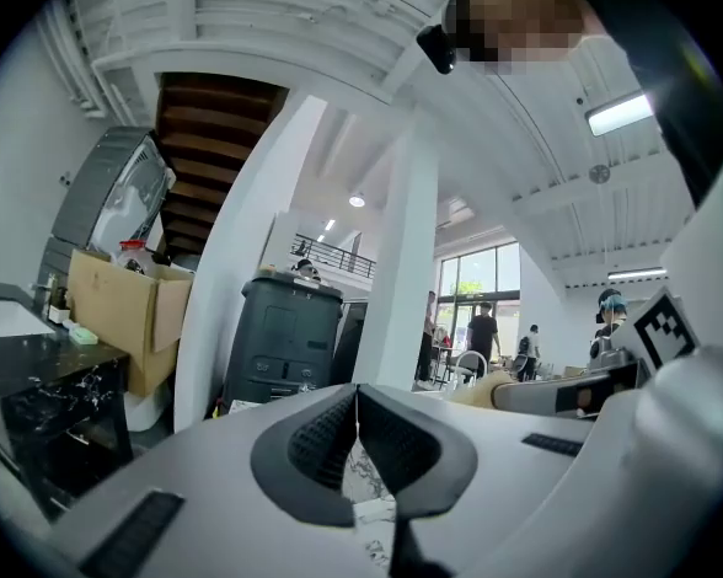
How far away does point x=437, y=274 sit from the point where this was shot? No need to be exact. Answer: approximately 6.8 m
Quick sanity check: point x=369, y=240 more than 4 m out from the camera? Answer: yes
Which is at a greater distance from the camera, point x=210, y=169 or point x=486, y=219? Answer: point x=486, y=219
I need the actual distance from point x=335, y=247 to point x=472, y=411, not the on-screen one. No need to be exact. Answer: approximately 6.4 m
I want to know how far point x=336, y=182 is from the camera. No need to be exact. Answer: approximately 4.9 m
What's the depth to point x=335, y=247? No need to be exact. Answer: approximately 6.3 m
